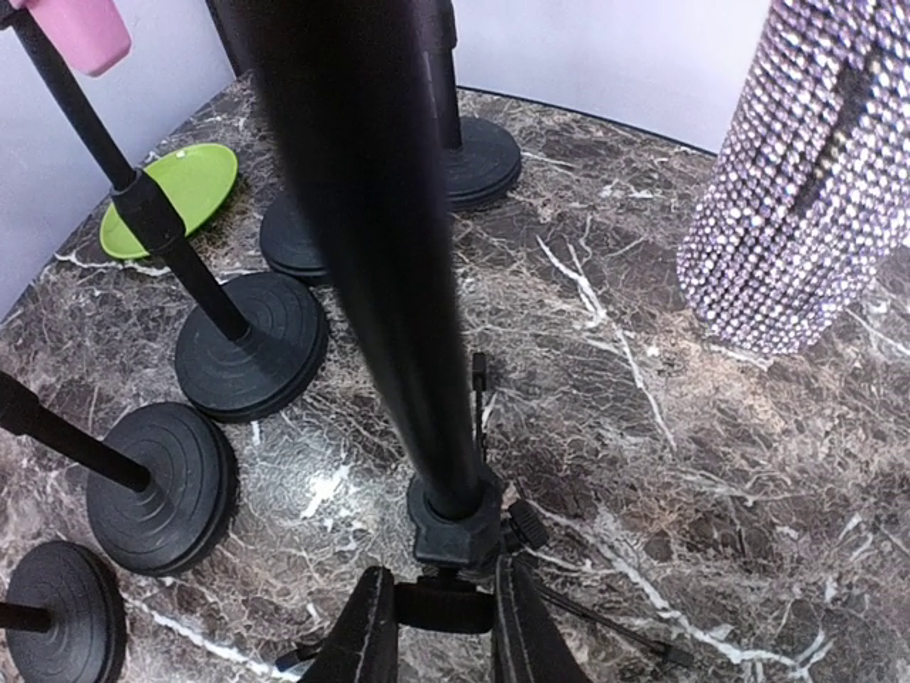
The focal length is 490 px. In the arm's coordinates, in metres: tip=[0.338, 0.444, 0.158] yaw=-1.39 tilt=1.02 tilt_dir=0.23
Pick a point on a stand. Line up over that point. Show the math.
Stand: at (162, 483)
Going straight down, the gripper lands at: (468, 607)
Gap right in the image ≈ -0.174 m
Gap up in the image ≈ 0.055 m
Image right, in the arm's axes = (cos(yaw), sin(yaw)) = (cos(-1.39), sin(-1.39)) = (0.180, -0.984)
Image up, in the arm's axes = (-sin(yaw), cos(yaw)) = (0.984, 0.180)
Move = gap right * image right + gap up * image up = -0.174 * (0.180, -0.984) + 0.055 * (0.984, 0.180) = (0.023, 0.181) m
Goal = tip + move = (0.338, 0.444) + (0.023, 0.181) = (0.361, 0.625) m
Distance to move = sqrt(0.023^2 + 0.181^2) = 0.182 m
Lined up to begin with (within 0.02 m)? 0.182 >= 0.02, so no
